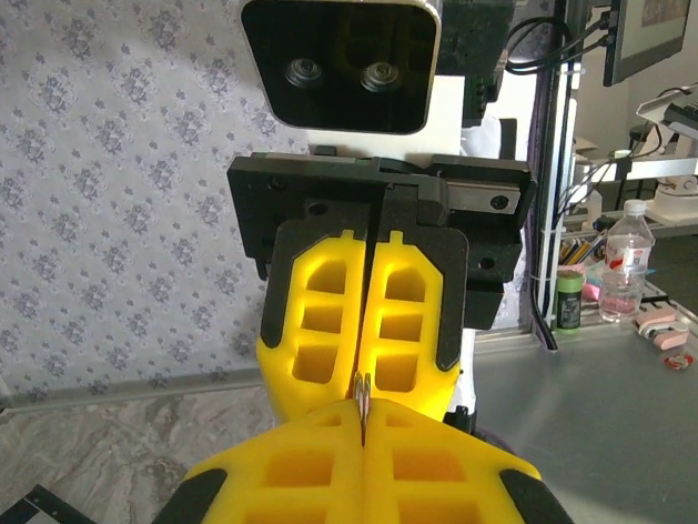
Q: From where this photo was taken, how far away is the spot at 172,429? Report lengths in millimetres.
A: 676 mm
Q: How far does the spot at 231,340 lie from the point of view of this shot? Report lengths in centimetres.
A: 80.6 cm
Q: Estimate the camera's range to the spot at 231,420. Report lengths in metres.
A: 0.681 m
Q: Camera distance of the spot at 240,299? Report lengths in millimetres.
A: 770 mm
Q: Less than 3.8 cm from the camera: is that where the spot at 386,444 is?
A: No
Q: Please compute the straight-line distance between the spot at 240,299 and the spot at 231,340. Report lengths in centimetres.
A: 9.0 cm
